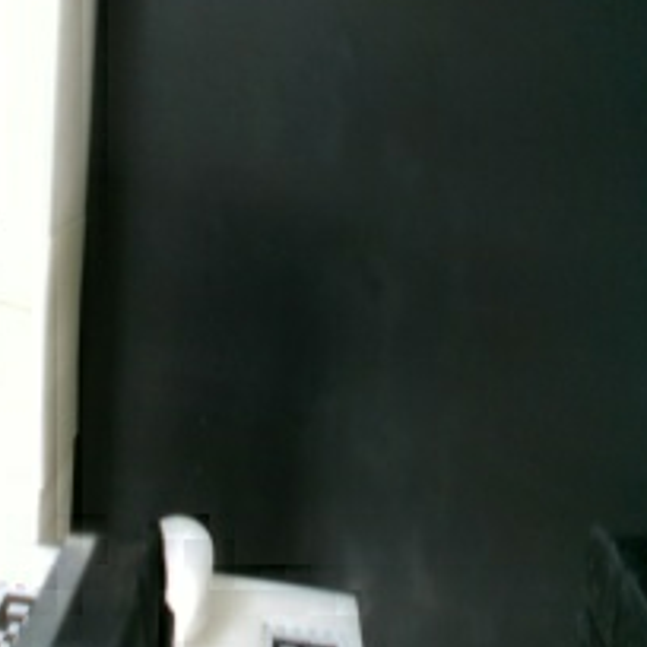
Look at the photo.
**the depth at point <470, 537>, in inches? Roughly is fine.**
9

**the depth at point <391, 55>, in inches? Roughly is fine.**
8

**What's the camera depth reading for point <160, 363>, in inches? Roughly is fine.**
8

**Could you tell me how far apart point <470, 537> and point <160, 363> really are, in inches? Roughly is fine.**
6

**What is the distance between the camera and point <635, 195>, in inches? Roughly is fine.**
8

